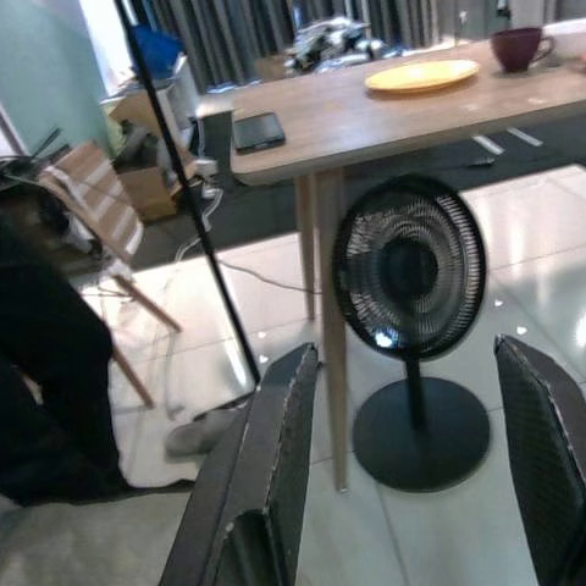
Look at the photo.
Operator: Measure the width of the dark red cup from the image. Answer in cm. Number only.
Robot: 6.3
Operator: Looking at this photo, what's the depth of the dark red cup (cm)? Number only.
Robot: 84.8
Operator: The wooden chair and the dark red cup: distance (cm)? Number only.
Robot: 92.6
